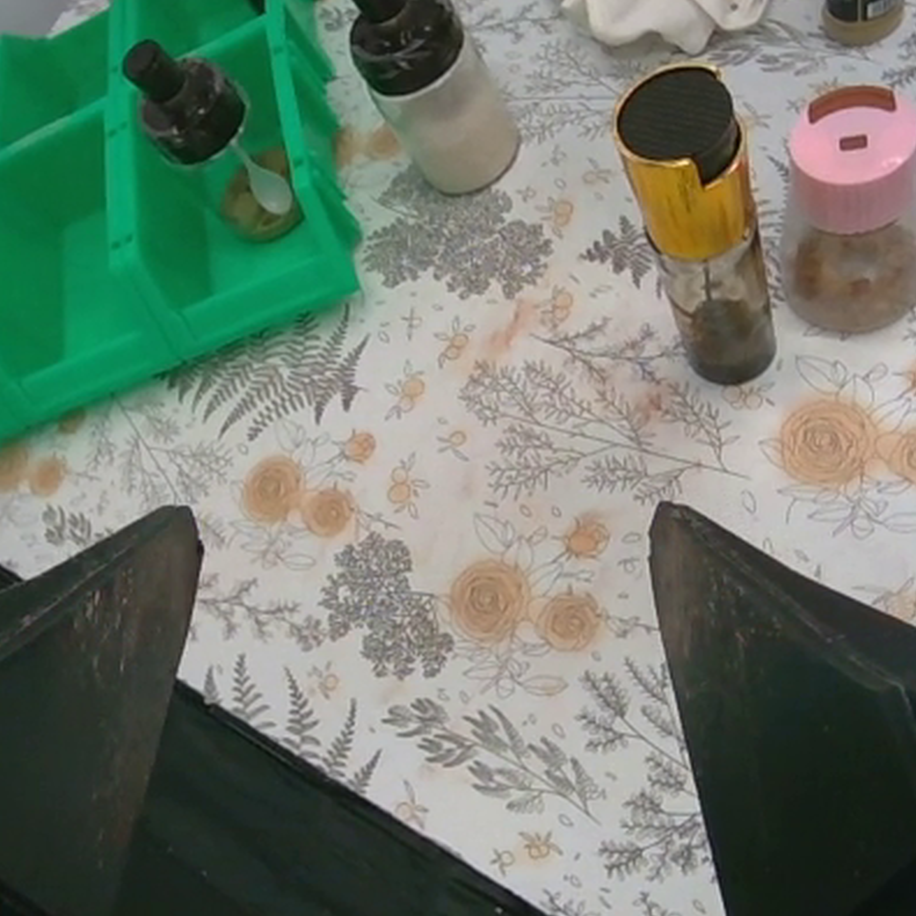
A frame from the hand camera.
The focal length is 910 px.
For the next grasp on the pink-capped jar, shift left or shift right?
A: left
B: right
B
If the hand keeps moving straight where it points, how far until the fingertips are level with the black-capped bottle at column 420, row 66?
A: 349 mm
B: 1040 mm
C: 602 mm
A
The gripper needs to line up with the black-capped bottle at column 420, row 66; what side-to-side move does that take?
5 mm to the left
